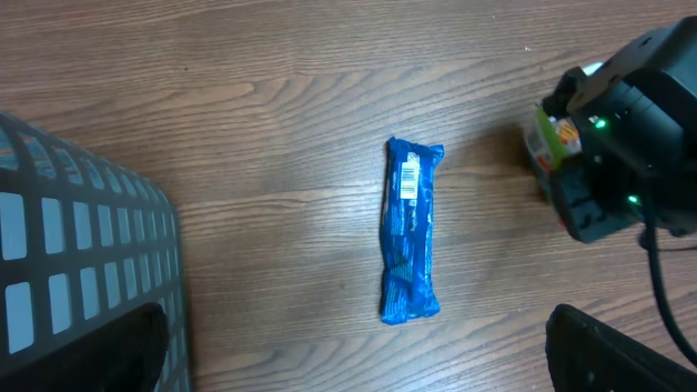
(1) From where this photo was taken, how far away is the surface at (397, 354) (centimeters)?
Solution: 38.4
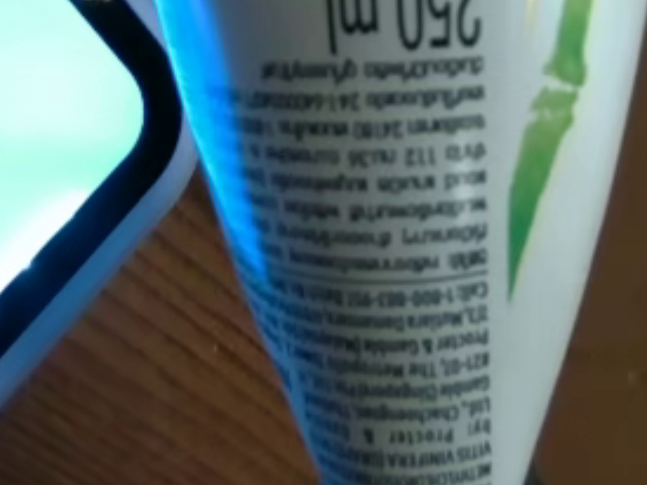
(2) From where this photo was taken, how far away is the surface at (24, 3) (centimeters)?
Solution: 11.0
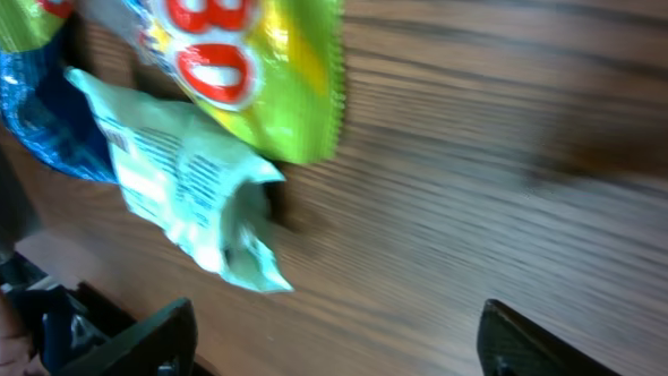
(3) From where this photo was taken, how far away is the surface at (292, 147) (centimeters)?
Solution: 12.7
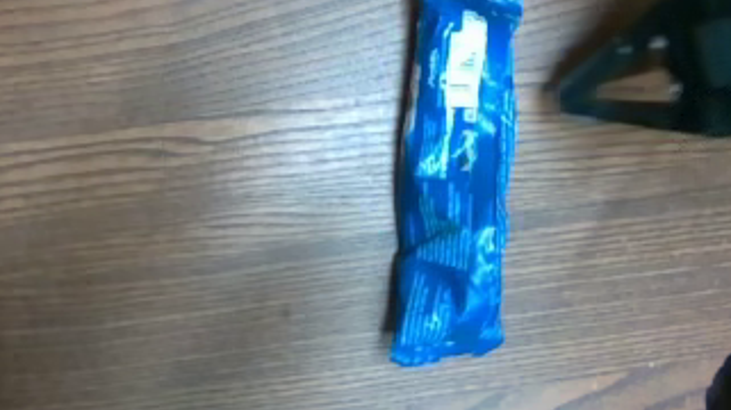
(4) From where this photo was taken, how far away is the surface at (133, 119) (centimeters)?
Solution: 37.6
